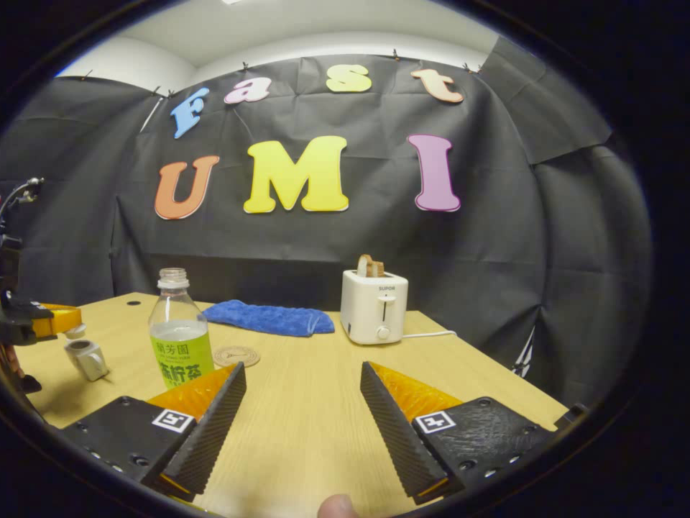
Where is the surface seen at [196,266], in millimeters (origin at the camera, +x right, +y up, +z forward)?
(-535, -29, 709)

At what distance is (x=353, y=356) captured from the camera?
0.43 meters

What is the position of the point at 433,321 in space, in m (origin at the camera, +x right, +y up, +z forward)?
(0.268, -0.206, 0.627)

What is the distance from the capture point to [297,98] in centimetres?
75.0

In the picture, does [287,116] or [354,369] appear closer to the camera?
[354,369]

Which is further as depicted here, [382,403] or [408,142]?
[408,142]

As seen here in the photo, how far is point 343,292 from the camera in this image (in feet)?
2.05

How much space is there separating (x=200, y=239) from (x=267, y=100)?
0.77 m

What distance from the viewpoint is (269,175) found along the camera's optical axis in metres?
0.73

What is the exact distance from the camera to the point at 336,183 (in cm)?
71.5

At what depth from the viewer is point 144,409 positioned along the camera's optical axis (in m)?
0.04

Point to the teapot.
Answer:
(87,357)

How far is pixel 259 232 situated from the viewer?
2.349 ft

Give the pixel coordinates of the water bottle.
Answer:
(178, 332)

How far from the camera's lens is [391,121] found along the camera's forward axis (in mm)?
705

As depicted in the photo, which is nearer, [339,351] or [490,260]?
[339,351]

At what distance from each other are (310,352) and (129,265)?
961 millimetres

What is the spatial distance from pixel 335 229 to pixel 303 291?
9.63 inches

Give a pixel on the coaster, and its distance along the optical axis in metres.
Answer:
(236, 355), 0.376 metres

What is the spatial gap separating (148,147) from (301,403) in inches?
56.39
